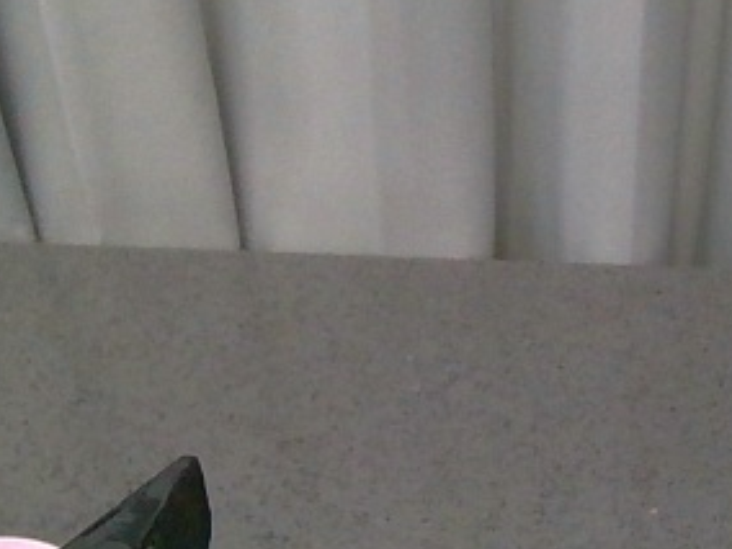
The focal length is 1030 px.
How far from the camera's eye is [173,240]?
2.431ft

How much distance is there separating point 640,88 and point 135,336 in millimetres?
344

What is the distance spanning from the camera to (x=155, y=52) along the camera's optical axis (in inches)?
25.71

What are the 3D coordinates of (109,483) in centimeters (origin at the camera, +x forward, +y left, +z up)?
(54.2, 12.6, -10.5)

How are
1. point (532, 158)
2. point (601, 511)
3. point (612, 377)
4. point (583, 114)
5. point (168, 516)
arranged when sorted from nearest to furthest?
point (168, 516), point (601, 511), point (612, 377), point (583, 114), point (532, 158)

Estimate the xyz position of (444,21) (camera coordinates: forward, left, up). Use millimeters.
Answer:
(620, -48, 153)

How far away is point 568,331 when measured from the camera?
2.026ft

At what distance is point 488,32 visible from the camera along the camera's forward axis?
634 mm

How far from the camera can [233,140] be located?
2.331 ft

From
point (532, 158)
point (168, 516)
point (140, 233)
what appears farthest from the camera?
point (140, 233)

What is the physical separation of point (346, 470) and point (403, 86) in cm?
24.6

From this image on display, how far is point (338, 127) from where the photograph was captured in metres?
0.68

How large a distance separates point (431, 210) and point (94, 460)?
0.873ft

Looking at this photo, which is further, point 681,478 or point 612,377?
point 612,377

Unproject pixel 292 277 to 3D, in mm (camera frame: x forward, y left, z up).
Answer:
(694, 46, -1)

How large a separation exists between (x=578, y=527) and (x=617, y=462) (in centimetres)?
5.0

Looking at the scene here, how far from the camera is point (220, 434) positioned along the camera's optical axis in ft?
1.86

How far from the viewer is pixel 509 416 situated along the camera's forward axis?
1.818 ft

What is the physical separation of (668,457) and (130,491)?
0.27 meters

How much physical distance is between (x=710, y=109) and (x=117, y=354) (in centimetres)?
40.7

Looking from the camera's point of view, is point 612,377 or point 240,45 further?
point 240,45

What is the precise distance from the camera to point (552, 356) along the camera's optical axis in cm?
59.6

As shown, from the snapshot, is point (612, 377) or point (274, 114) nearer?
point (612, 377)
